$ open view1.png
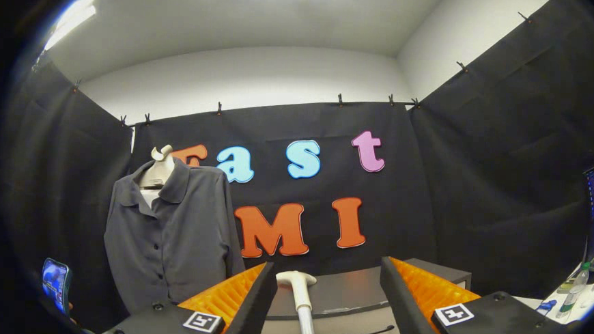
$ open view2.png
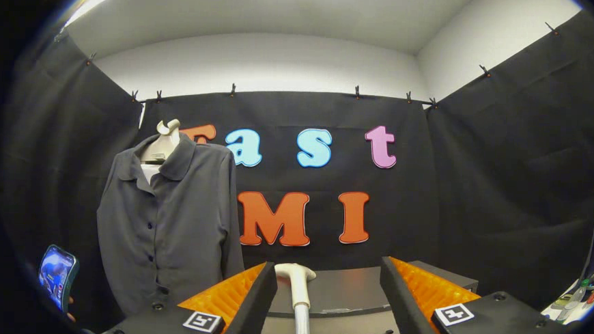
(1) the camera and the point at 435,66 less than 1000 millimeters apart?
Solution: no
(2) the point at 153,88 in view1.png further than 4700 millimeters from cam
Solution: no
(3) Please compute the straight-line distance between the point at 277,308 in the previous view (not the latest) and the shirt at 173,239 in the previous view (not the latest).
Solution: 338 millimeters
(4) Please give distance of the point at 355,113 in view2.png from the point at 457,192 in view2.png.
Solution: 927 millimeters
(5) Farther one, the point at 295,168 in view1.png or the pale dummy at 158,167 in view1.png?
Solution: the point at 295,168 in view1.png
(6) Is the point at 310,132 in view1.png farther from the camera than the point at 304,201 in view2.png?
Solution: yes
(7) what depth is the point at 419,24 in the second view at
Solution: 2013 millimeters
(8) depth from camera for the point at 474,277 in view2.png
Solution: 822 millimeters
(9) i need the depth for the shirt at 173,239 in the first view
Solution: 515 millimeters
